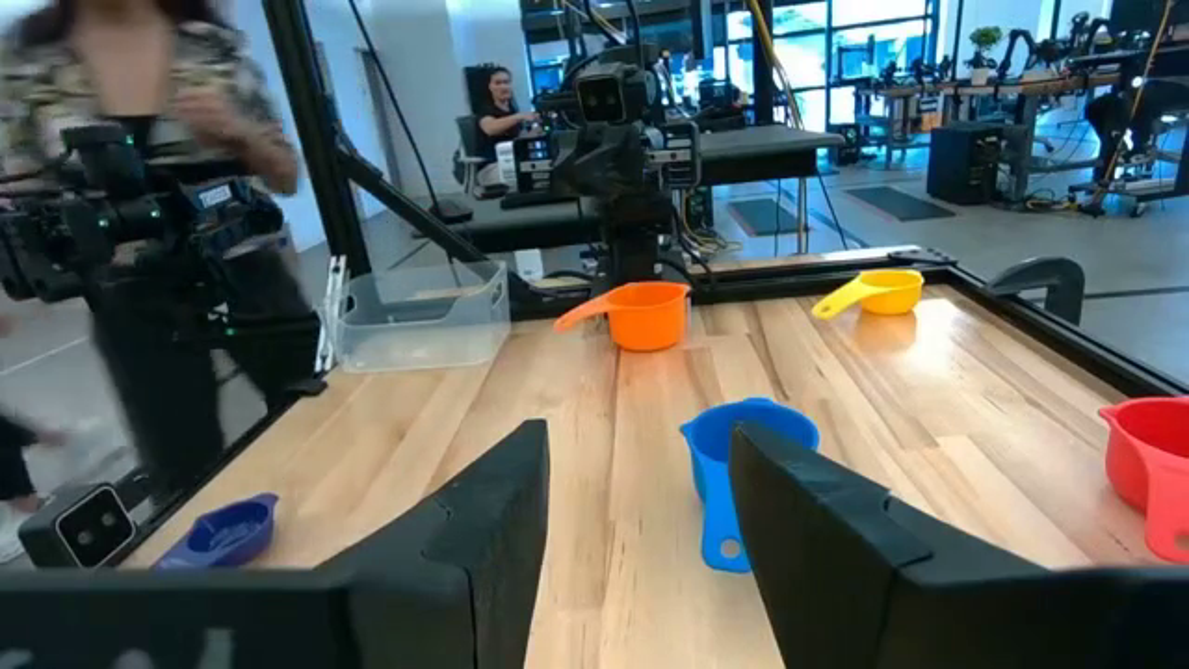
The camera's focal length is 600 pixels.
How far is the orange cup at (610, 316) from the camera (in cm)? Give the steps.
True size: about 13.0 cm
Edges: (560, 316), (684, 316)
Size in pixels = 684 - 560 = 124 px
Distance = focal length * true size / size in pixels = 600 * 13.0 / 124 = 62.9 cm
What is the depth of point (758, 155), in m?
1.061
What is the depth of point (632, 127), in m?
0.537
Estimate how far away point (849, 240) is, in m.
4.282
